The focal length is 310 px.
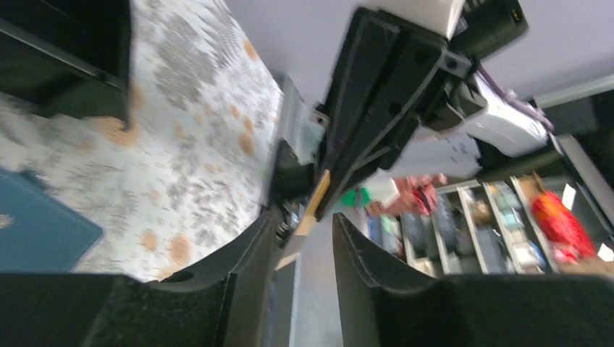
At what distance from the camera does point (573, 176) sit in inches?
111.99

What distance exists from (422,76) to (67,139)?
280mm

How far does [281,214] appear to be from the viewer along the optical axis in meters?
0.529

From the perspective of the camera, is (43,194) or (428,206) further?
(428,206)

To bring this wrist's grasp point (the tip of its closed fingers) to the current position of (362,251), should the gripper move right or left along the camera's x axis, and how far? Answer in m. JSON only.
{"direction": "right", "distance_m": 0.018}

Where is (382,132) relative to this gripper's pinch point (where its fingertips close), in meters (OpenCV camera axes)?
(0.047, -0.046, 0.040)

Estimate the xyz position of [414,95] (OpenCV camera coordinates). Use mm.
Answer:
(63, -48, 184)

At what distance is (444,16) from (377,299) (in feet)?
0.559

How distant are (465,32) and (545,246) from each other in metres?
3.315

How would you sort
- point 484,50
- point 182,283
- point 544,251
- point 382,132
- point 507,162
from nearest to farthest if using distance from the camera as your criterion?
point 182,283
point 382,132
point 484,50
point 507,162
point 544,251

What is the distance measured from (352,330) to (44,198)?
0.207 m

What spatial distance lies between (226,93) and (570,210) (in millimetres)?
3339

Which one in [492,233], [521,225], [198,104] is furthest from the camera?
[492,233]

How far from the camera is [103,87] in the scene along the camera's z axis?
8.52 inches

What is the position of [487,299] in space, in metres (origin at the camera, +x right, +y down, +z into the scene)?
(0.019, 0.013, 0.032)

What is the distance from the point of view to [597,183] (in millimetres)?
2651

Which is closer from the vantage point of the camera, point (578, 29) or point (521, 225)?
point (578, 29)

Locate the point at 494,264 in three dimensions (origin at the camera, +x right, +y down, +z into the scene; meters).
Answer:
(1.864, 0.876, 3.086)

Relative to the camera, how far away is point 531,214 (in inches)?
115.63

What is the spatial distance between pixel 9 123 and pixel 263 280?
0.238 metres

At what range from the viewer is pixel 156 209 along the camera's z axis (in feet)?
1.049

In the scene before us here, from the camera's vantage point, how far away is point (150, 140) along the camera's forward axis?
13.16 inches

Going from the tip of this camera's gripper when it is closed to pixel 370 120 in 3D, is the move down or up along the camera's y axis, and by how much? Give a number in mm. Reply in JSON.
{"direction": "up", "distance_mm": 53}

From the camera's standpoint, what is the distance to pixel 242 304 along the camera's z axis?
3.21 inches

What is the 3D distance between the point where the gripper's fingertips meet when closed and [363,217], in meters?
0.928

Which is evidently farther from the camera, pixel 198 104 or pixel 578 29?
pixel 578 29

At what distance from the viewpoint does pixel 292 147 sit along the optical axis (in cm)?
66.7
